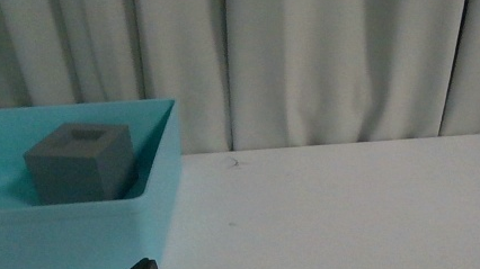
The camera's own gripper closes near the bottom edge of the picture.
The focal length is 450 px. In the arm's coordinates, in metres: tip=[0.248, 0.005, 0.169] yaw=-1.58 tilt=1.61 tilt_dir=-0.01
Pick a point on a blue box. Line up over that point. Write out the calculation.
Blue box: at (72, 243)
Spot straight below the gripper: below the picture
Offset right in the picture ≈ -0.216 m
Offset up in the picture ≈ 0.261 m
Picture right, in the arm's axes = (cos(yaw), sin(yaw)) = (cos(-1.58), sin(-1.58)) = (-0.009, -1.000)
Picture up, in the arm's axes = (-sin(yaw), cos(yaw)) = (1.000, -0.009)
Move = offset right · picture right + offset up · picture up = -0.216 · (-0.009, -1.000) + 0.261 · (1.000, -0.009) = (0.263, 0.214) m
New position = tip + move = (0.248, 0.005) + (0.263, 0.214) = (0.511, 0.219) m
Length of the move = √(0.263² + 0.214²) = 0.339 m
Lined up already (within 0.02 m)? 0.339 ≥ 0.02, so no
